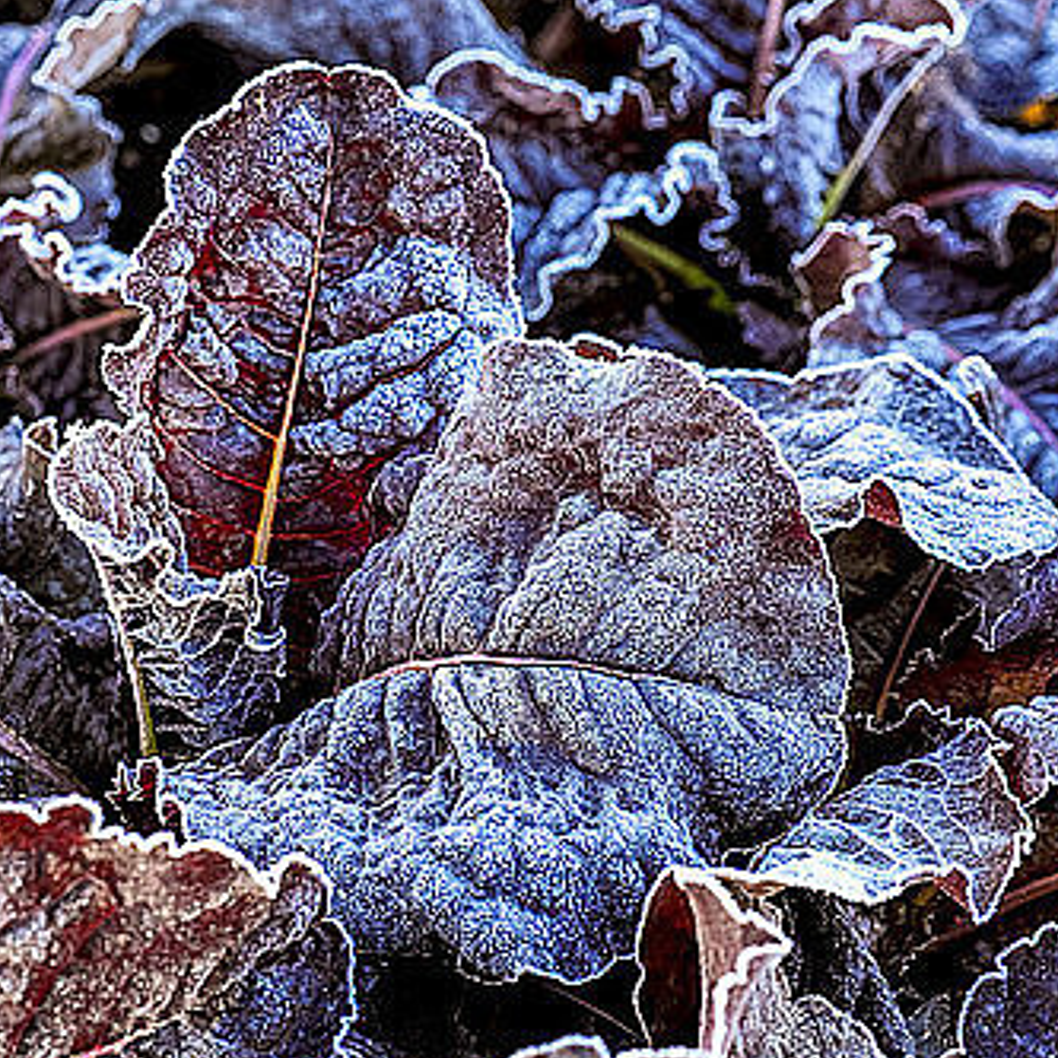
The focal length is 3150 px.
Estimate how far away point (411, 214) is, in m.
0.619
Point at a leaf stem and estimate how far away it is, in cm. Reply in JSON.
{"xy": [293, 373], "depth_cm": 62.7}
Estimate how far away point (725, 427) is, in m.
0.570
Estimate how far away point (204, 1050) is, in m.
0.555
